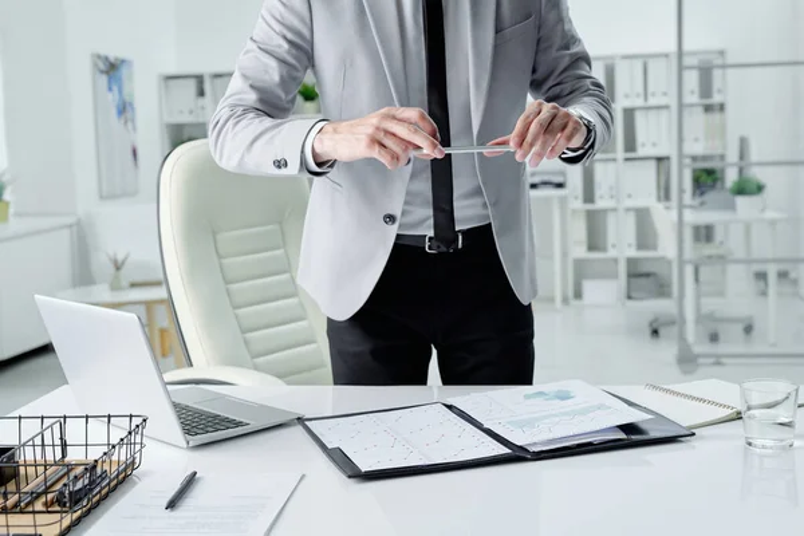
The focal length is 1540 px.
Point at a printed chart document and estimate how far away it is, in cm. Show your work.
Location: (406, 438)
Edge pixels: (310, 428), (508, 449)
Span in pixels = √((508 − 310)² + (449 − 428)²) = 199 px
True span ≈ 26.7 cm
Depth = focal length × true span / span in pixels = 1540 × 26.7 / 199 = 206.6 cm
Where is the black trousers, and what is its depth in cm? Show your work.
Location: (437, 320)
Edge pixels: (330, 339), (528, 307)
Span in pixels = √((528 − 330)² + (339 − 307)²) = 201 px
True span ≈ 32.6 cm
Depth = focal length × true span / span in pixels = 1540 × 32.6 / 201 = 249.8 cm
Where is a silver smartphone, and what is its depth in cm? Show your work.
Location: (473, 149)
Edge pixels: (413, 152), (513, 149)
Span in pixels = √((513 − 413)² + (152 − 149)²) = 100 px
True span ≈ 13.8 cm
Depth = focal length × true span / span in pixels = 1540 × 13.8 / 100 = 212.5 cm
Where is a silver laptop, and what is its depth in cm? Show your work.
Location: (138, 379)
Edge pixels: (36, 302), (286, 422)
Span in pixels = √((286 − 36)² + (422 − 302)²) = 277 px
True span ≈ 37.8 cm
Depth = focal length × true span / span in pixels = 1540 × 37.8 / 277 = 210.2 cm
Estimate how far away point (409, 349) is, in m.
2.505
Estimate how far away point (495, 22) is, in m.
2.476
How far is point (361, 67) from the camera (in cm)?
245.4
